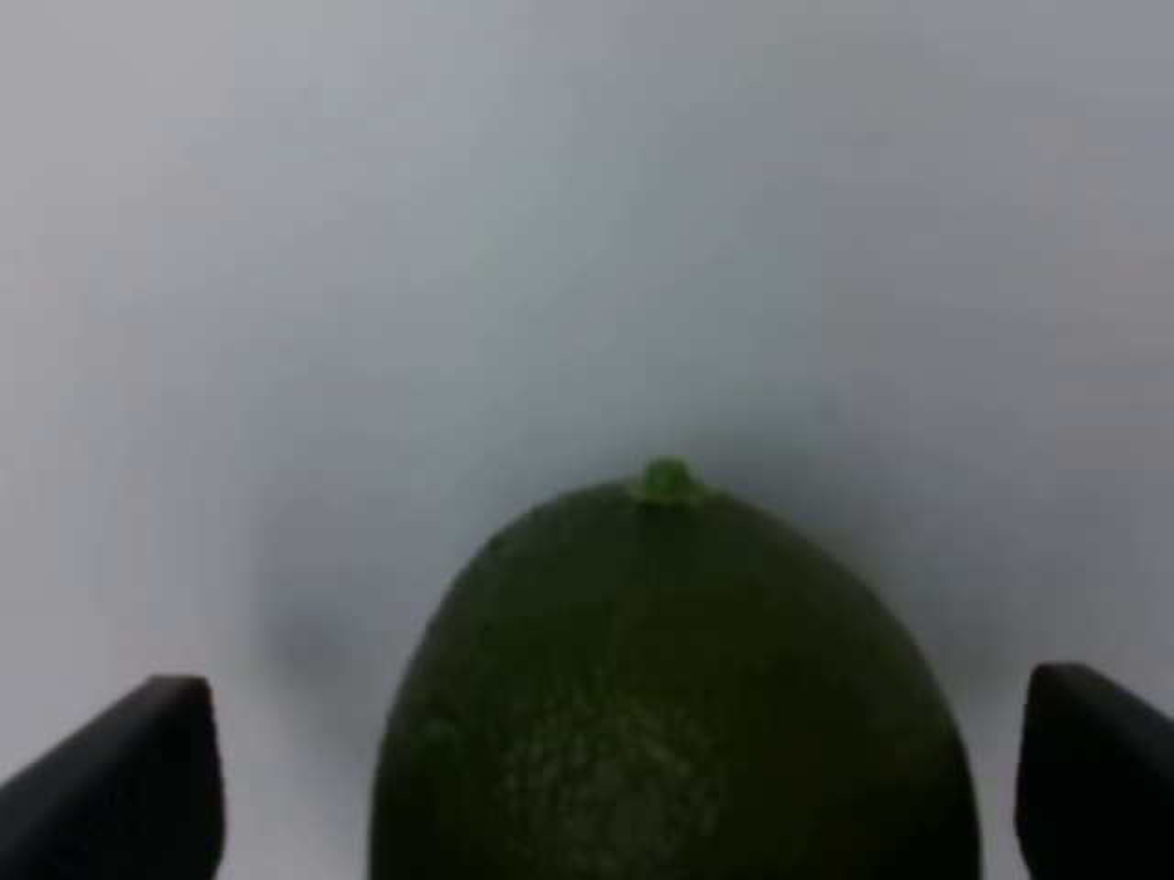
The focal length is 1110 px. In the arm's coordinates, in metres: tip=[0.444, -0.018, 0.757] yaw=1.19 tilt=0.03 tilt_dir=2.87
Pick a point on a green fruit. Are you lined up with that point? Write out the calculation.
Green fruit: pixel (670, 706)
Where the gripper would land: (604, 595)
Offset right in the image: about 0.003 m
Offset up in the image: about 0.019 m (measured in the arm's xy plane; from this camera angle, the point appears below the landing spot)
Image right, in the arm's axes = (cos(yaw), sin(yaw)) = (cos(1.19), sin(1.19)) = (0.372, 0.928)
Image up, in the arm's axes = (-sin(yaw), cos(yaw)) = (-0.928, 0.372)
Move = offset right * image right + offset up * image up = 0.003 * (0.372, 0.928) + 0.019 * (-0.928, 0.372) = (-0.017, 0.010) m
New position = tip + move = (0.444, -0.018) + (-0.017, 0.010) = (0.427, -0.008) m
Distance to move = sqrt((-0.017)^2 + 0.010^2) = 0.01972 m
Lined up (within 0.02 m)? 0.01972 < 0.02, so yes
